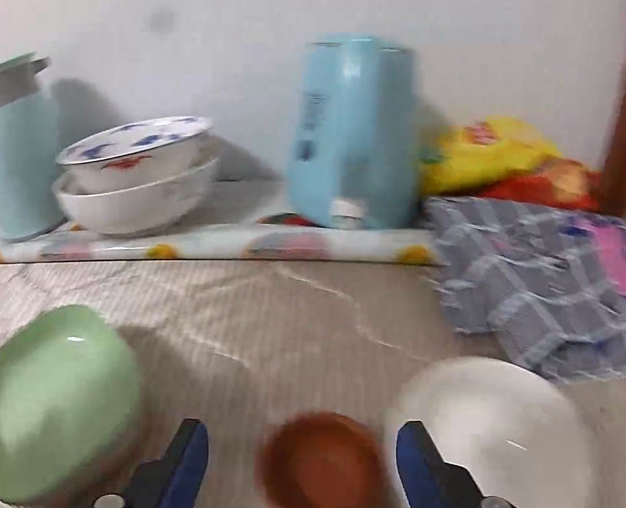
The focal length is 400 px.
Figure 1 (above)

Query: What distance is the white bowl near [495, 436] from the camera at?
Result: 20.8 cm
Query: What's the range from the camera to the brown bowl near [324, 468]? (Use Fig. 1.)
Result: 21.0 cm
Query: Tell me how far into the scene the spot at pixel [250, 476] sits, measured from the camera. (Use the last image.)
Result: 21.1 cm
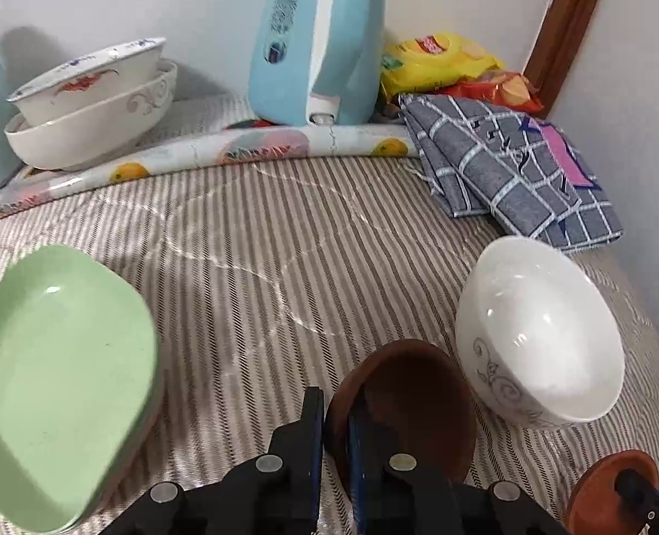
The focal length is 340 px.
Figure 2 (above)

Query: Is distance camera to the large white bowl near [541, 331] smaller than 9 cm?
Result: no
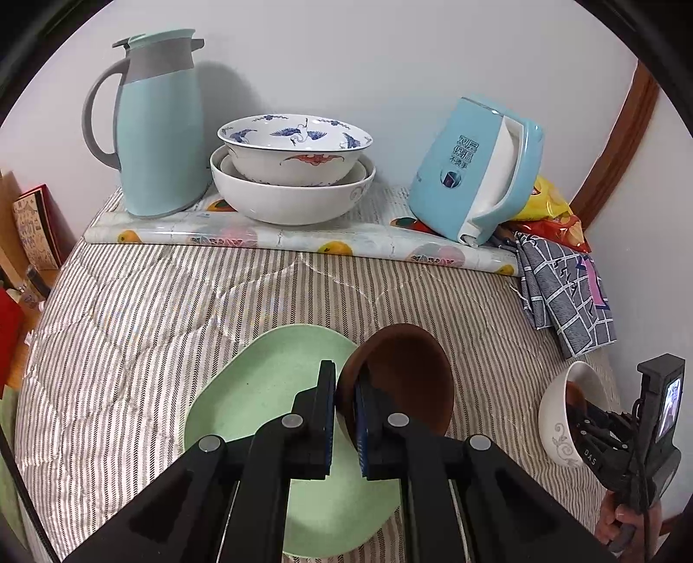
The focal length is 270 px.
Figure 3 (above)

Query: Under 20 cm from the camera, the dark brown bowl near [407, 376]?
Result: yes
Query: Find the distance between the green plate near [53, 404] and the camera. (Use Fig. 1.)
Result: 22.9 cm
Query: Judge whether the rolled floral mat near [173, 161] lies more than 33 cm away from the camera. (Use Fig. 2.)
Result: no
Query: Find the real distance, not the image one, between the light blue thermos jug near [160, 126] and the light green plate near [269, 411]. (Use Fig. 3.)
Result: 30.4 cm
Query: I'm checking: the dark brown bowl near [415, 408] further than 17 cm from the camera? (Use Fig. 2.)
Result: no
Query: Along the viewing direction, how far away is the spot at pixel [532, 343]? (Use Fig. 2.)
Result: 19.9 cm
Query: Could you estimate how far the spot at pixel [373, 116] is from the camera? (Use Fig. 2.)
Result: 38.2 cm
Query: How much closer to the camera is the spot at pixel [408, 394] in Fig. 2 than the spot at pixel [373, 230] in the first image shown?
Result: 27.0 cm
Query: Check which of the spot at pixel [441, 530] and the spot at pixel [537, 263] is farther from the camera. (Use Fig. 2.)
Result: the spot at pixel [537, 263]
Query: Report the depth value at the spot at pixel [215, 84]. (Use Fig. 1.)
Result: 47.8 cm
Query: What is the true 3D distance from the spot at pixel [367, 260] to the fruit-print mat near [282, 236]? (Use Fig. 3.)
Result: 9.8 cm
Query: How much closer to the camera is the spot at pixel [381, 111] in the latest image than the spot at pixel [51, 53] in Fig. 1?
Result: 9.9 cm
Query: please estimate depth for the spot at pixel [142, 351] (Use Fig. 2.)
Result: 12.9 cm
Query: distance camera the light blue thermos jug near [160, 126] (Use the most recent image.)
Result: 18.9 cm
